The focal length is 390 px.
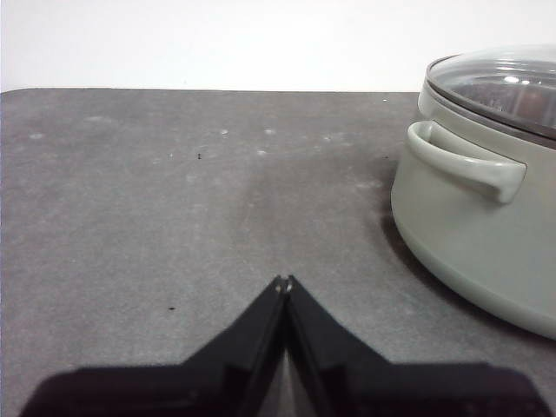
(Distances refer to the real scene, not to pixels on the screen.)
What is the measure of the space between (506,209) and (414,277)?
106mm

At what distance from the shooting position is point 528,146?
0.683 ft

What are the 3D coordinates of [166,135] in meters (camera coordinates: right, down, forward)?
(-0.158, -0.098, 0.529)

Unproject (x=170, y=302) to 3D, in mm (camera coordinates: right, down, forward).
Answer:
(-80, 66, 279)

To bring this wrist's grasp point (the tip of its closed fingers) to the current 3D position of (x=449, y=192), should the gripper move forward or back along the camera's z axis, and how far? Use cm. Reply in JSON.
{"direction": "forward", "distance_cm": 11.6}

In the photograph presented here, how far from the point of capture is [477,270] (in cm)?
25.2

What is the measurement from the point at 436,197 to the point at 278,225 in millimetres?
150

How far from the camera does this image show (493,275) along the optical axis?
245 millimetres

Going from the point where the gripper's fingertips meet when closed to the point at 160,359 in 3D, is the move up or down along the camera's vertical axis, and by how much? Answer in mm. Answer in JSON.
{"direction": "down", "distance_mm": 65}

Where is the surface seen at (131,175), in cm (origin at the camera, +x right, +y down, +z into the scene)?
(-16.6, -3.7, 43.2)

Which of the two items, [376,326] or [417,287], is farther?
[417,287]

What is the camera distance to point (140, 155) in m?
0.475

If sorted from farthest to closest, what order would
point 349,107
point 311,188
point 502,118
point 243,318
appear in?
point 349,107, point 311,188, point 502,118, point 243,318

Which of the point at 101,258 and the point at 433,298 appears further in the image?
the point at 101,258

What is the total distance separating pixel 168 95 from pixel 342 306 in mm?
534

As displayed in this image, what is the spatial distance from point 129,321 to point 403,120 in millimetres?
509

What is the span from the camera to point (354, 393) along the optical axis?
0.052 meters

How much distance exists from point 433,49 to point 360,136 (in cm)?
31.2

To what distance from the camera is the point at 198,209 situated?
0.381 m

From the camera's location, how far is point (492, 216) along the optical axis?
0.761 ft

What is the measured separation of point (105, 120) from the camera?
565 mm

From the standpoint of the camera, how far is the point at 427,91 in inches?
11.01

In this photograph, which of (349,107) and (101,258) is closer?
(101,258)

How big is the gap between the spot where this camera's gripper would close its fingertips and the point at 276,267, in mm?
185

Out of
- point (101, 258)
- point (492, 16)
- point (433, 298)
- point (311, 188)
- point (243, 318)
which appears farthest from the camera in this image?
point (492, 16)

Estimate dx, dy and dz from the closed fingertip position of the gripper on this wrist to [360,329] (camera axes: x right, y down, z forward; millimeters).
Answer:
(51, 55, 135)

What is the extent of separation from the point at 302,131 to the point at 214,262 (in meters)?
0.304
